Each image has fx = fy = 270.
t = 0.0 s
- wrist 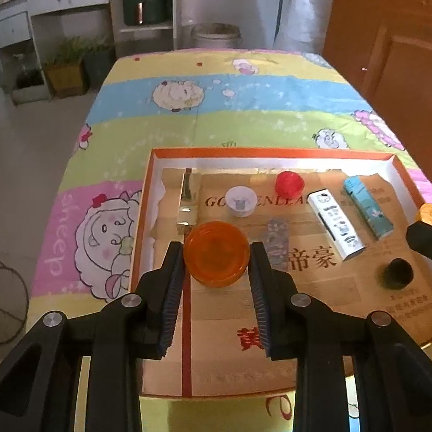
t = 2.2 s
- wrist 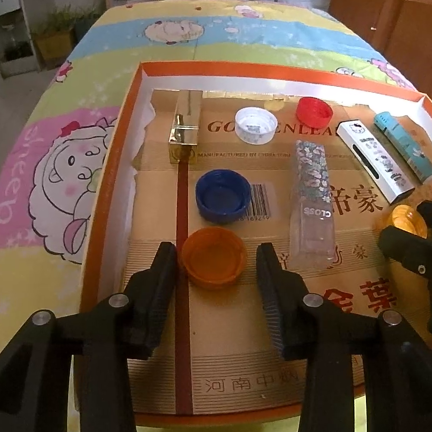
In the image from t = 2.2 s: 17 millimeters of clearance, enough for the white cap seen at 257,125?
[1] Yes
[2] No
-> [2] No
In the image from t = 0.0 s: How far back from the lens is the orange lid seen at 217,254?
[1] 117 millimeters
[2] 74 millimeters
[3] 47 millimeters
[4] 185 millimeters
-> [1] 117 millimeters
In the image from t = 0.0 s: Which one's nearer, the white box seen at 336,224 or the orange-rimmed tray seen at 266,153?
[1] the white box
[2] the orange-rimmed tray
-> [1] the white box
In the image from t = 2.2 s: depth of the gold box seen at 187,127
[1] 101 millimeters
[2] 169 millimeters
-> [2] 169 millimeters
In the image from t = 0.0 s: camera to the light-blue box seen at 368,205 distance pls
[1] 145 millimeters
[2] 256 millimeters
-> [2] 256 millimeters
